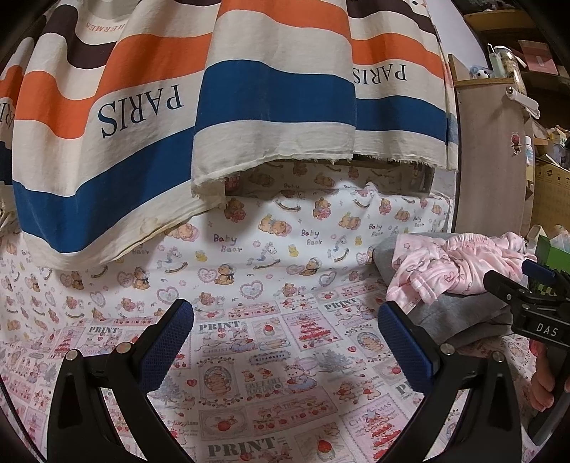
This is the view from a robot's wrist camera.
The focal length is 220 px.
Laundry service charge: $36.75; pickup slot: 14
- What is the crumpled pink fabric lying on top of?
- A folded gray cloth
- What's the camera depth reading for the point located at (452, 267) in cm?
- I'd estimate 19.3 centimeters.
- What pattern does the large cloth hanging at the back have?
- Wide horizontal stripes with lettering
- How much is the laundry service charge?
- $36.75
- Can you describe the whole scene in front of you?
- A surface covered with a white cloth printed with small cartoon-like pictures fills the foreground, with a pile of pink and gray fabric on its right side. Behind it hangs a large striped cloth in cream, orange, navy and dark brown, and cluttered shelves stand at the far right. Black gripper parts reach in from the lower edge, and a hand is partly visible at the right.
